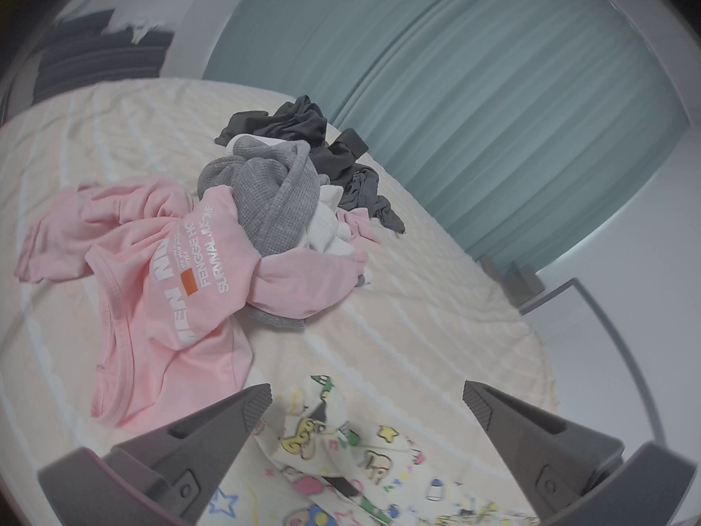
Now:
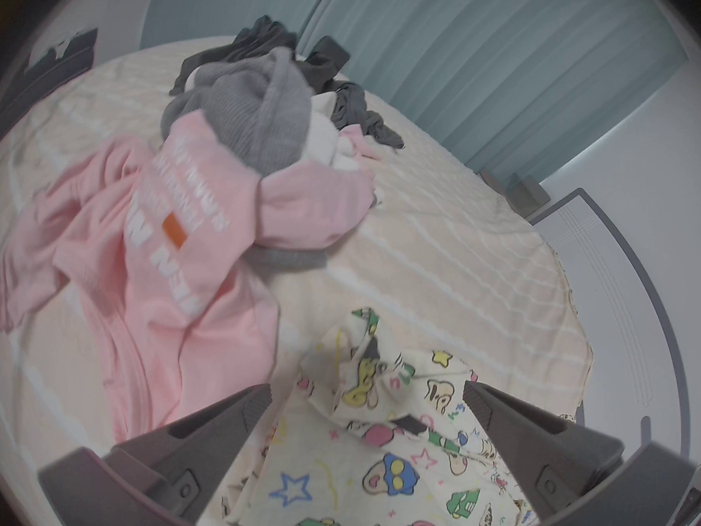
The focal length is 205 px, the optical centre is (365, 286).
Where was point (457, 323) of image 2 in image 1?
[417, 404]
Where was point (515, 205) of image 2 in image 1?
[510, 293]
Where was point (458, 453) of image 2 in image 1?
[388, 524]
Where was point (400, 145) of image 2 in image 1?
[402, 231]
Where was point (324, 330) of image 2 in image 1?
[286, 384]
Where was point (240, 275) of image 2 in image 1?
[228, 326]
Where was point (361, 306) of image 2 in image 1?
[321, 373]
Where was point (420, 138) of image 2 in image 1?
[425, 223]
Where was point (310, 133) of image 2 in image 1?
[312, 222]
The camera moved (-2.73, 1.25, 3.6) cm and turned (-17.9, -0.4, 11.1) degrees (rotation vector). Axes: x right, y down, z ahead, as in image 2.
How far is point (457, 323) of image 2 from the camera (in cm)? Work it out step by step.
Same point in image 1: (417, 404)
Lens distortion: too large to triangulate
Depth by eye ≈ 26.6 cm
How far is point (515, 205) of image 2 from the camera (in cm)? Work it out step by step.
Same point in image 1: (510, 293)
Lens distortion: too large to triangulate
Depth by eye ≈ 112.2 cm
